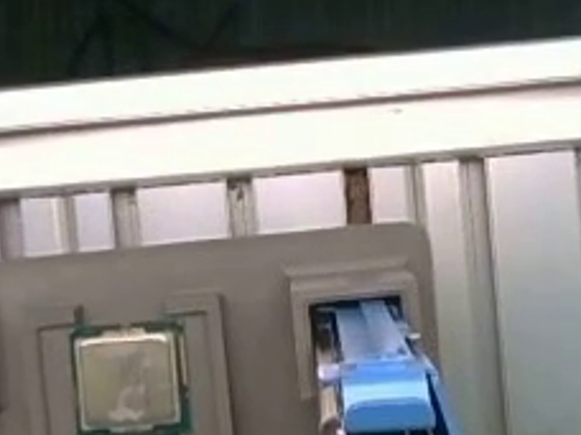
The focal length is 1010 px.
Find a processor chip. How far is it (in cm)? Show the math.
Pixel: (126, 367)
Edge pixels: (74, 386), (183, 379)
Apparent size = sqrt((183 - 74)^2 + (386 - 379)^2) = 109 px
Real size ≈ 3.5 cm
Distance = focal length * real size / apparent size = 1010 * 3.5 / 109 = 32.4 cm
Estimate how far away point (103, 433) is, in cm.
32.5
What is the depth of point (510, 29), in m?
1.145
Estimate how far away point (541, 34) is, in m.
1.146
